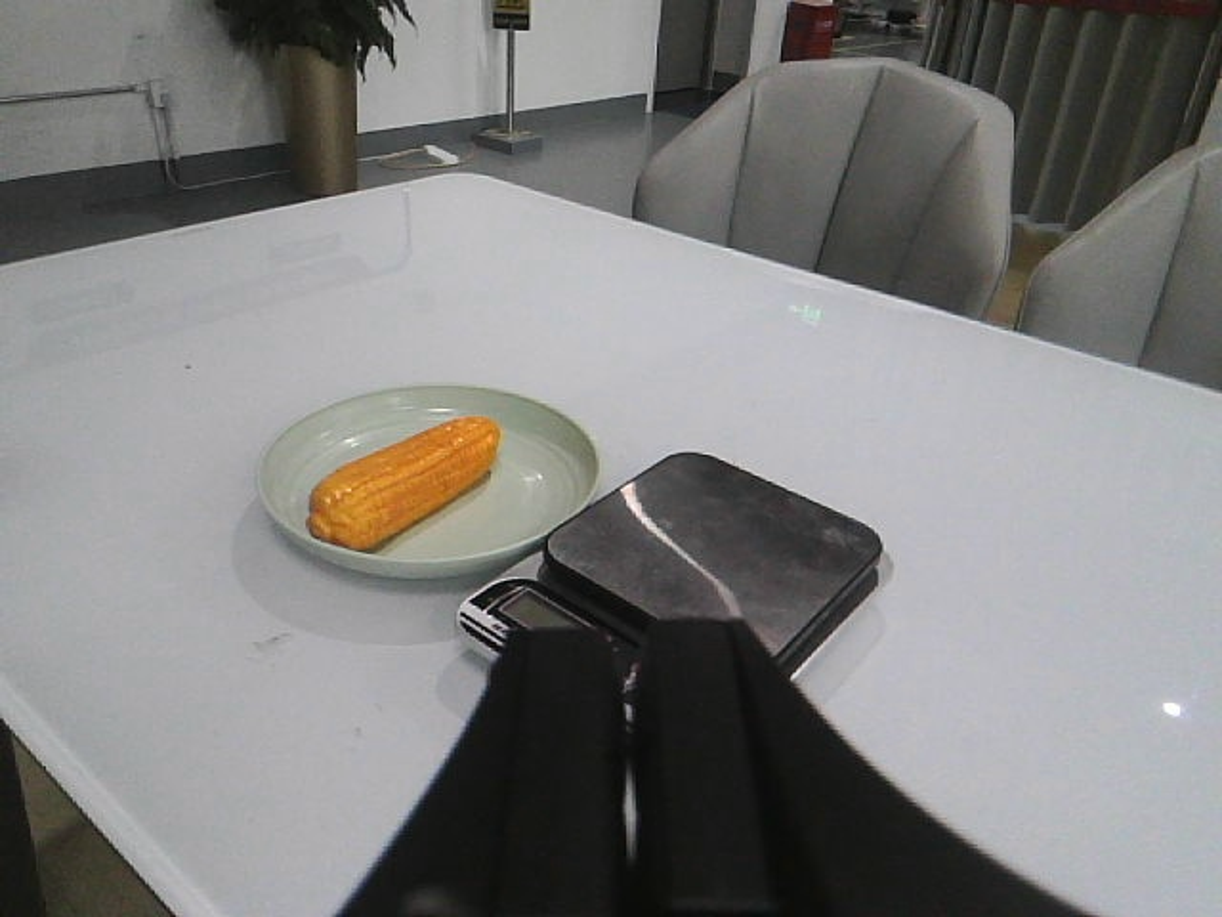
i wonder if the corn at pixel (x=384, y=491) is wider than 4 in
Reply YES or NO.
NO
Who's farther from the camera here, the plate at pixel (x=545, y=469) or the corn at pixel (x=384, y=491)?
the plate
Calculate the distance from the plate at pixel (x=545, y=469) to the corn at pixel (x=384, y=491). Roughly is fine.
12 cm
